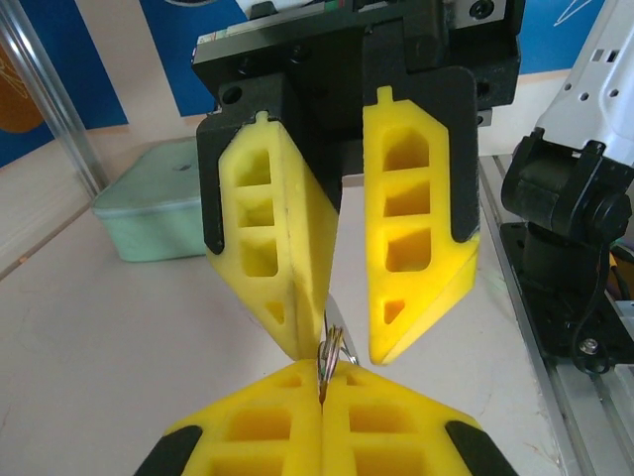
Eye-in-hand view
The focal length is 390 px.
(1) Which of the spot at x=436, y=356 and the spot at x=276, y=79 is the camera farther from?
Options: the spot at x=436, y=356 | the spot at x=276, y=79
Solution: the spot at x=436, y=356
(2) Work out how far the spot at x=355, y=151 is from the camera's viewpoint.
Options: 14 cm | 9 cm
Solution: 14 cm
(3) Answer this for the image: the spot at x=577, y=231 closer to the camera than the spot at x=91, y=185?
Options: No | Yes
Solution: Yes
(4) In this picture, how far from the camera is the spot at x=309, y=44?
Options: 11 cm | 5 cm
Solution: 11 cm
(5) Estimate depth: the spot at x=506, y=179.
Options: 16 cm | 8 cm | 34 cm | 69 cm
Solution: 34 cm
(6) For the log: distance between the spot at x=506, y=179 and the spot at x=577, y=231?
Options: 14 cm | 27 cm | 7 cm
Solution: 7 cm
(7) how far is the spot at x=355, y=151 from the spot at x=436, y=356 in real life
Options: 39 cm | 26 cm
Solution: 26 cm
